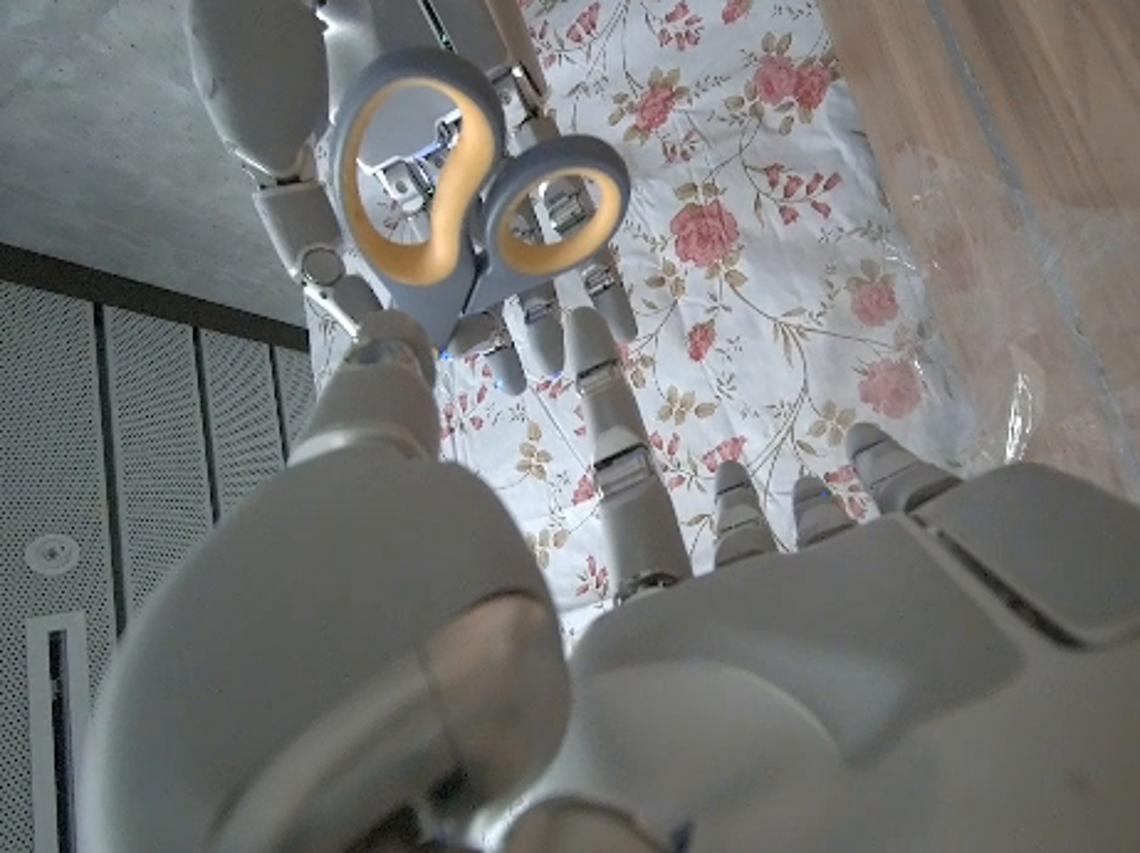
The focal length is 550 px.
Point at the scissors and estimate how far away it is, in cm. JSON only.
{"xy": [577, 154], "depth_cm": 16.5}
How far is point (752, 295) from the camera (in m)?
0.644
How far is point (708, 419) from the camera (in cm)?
65.3
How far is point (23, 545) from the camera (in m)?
1.033
